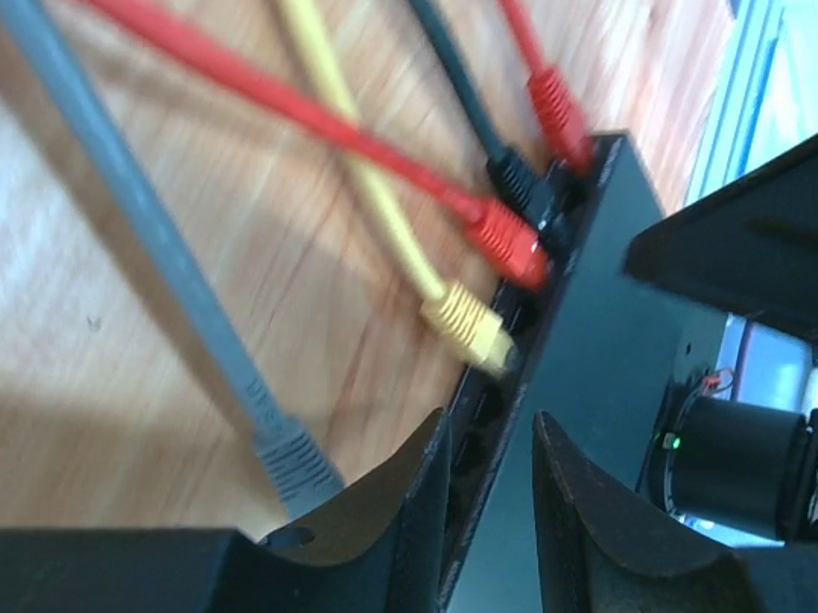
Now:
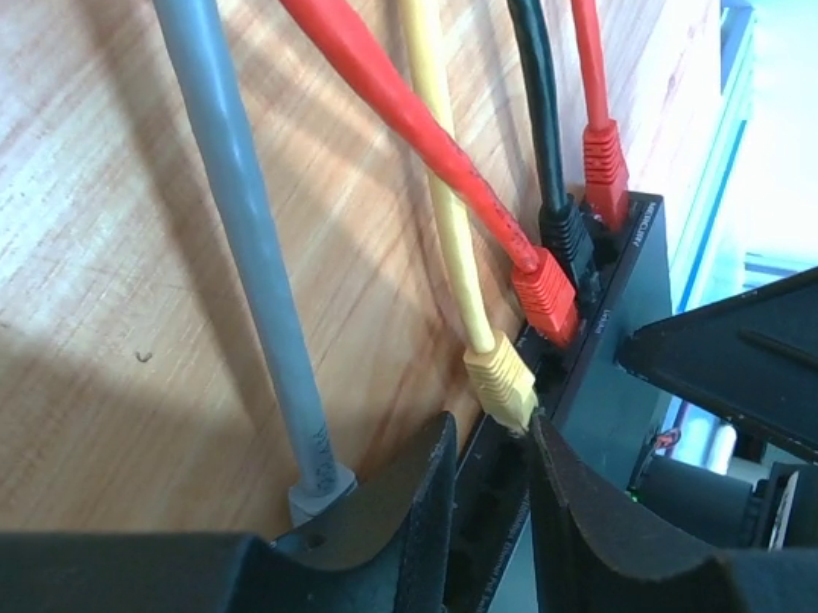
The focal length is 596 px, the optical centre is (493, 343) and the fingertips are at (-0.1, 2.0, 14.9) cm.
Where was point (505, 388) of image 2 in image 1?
[465, 331]
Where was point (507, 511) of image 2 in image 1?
[489, 445]
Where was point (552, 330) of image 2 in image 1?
[516, 276]
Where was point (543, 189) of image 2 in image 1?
[483, 144]
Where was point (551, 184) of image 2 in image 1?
[486, 140]
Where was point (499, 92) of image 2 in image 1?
[421, 60]
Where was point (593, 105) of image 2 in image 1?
[531, 56]
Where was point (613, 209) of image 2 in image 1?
[575, 151]
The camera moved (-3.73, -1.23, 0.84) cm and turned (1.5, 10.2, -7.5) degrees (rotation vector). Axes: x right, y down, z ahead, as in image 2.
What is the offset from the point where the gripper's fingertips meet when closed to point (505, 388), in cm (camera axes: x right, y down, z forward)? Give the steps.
Match in image 1: (465, 331)
Lens distortion: small
Corrected for the turn = (465, 331) rotated by (-1.5, -10.2, 7.5) degrees = (358, 336)
Parallax in x = 358 − 505 = -147 px
Pixels from centre = 358 − 493 = -135 px
Depth = (focal length × move right − pixels from centre × move ahead) / parallax = (596 × (-3.73) − (-135) × 0.84) / (-147) = (-2223.08 − (-113.4)) / (-147) = -2109.68 / (-147) = 14.4 cm
Right of the camera = (x − centre x) × depth / focal length = (505 − 493) × 14.4 / 596 = 0.3 cm
Down from the camera = (y − centre y) × depth / focal length = (388 − 343) × 14.4 / 596 = 1.1 cm
Offset = (right, down, depth) − fingertips = (0.3, 1.1, 14.4) − (-0.1, 2.0, 14.9) = (0.4, -0.9, -0.5) cm
Between the fingers? maybe
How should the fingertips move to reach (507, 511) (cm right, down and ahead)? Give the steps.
Match in image 1: (489, 445)
Lens distortion: small
Corrected for the turn = (489, 445) rotated by (-1.5, -10.2, 7.5) degrees = (367, 455)
Parallax in x = 367 − 507 = -140 px
Pixels from centre = 367 − 493 = -126 px
Depth = (focal length × move right − pixels from centre × move ahead) / parallax = (596 × (-3.73) − (-126) × 0.84) / (-140) = (-2223.08 − (-105.84)) / (-140) = -2117.24 / (-140) = 15.1 cm
Right of the camera = (x − centre x) × depth / focal length = (507 − 493) × 15.1 / 596 = 0.4 cm
Down from the camera = (y − centre y) × depth / focal length = (511 − 343) × 15.1 / 596 = 4.3 cm
Offset = (right, down, depth) − fingertips = (0.4, 4.3, 15.1) − (-0.1, 2.0, 14.9) = (0.5, 2.3, 0.2) cm
Between the fingers? maybe
